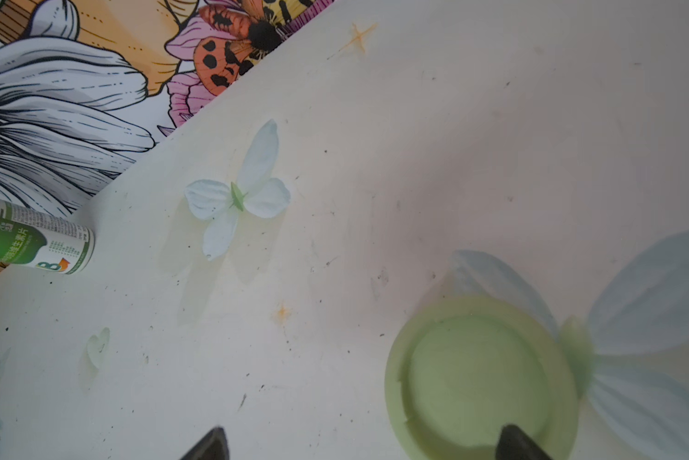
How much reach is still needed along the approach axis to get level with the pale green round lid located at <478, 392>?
Approx. 4.1 centimetres.

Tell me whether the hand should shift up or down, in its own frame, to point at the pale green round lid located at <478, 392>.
Down.

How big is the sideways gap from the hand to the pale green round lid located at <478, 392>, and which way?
5.3 centimetres to the right.

